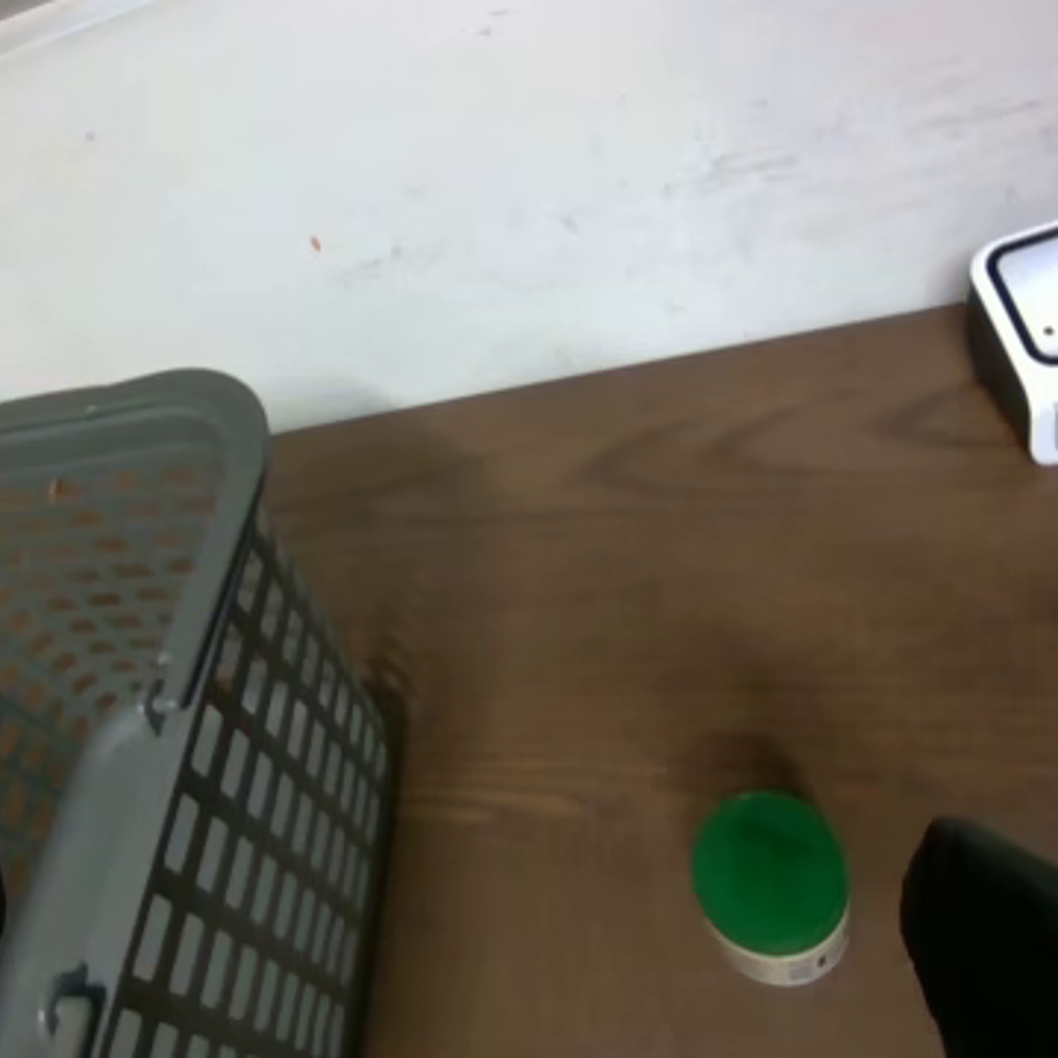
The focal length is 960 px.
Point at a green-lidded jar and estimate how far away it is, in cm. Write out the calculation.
Location: (768, 853)
Edges: (700, 901), (845, 877)
Size in the image = √((845 - 700)² + (901 - 877)²) = 147 px
True size ≈ 6.2 cm
Depth = focal length · true size / size in the image = 960 · 6.2 / 147 = 40.5 cm
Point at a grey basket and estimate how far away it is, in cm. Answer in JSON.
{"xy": [10, 636], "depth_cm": 57.8}
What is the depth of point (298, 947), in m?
0.423
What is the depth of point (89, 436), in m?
0.450
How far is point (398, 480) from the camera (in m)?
0.742
